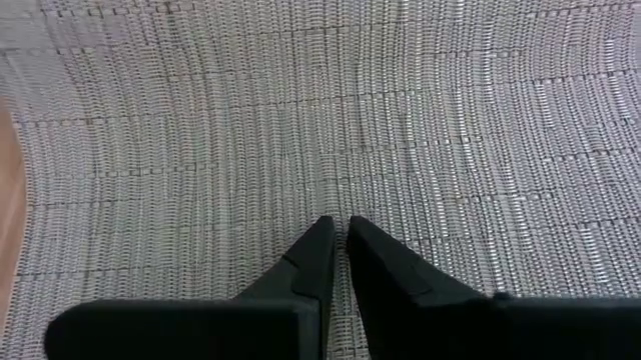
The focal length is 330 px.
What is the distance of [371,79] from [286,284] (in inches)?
3.88

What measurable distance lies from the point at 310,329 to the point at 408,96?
0.363ft

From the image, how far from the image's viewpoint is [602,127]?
127 millimetres

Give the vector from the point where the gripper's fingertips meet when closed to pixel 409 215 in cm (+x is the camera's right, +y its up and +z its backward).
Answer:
(2.1, 0.6, -0.8)

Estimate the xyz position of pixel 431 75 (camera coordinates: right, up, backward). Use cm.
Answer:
(4.6, 4.4, -13.4)

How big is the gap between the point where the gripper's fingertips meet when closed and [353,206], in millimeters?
13

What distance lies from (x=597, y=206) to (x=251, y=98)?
13.7cm

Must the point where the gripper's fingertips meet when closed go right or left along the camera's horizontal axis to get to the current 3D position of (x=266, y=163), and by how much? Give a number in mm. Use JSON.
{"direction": "left", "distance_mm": 31}

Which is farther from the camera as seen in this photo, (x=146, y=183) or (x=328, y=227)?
(x=146, y=183)

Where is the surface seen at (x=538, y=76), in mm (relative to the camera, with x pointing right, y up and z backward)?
(91, 44, -135)

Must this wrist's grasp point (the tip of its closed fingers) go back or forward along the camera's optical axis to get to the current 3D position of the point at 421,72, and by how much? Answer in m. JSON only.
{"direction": "forward", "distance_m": 0.025}

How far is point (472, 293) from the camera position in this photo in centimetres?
6.0

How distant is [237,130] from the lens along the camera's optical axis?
0.425 feet

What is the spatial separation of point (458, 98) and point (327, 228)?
82 mm

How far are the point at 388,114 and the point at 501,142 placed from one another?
45 mm

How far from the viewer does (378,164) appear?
0.124 metres

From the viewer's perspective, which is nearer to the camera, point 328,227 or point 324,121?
point 328,227

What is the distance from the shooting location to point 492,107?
0.131 metres

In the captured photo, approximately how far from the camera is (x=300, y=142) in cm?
12.7

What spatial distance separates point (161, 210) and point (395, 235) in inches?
3.37

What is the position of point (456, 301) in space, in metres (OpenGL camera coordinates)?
(0.024, -0.021, -0.056)

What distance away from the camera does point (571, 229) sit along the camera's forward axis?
114mm

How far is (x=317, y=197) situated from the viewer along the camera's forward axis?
0.392 ft

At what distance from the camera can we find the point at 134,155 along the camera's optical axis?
12.8 cm
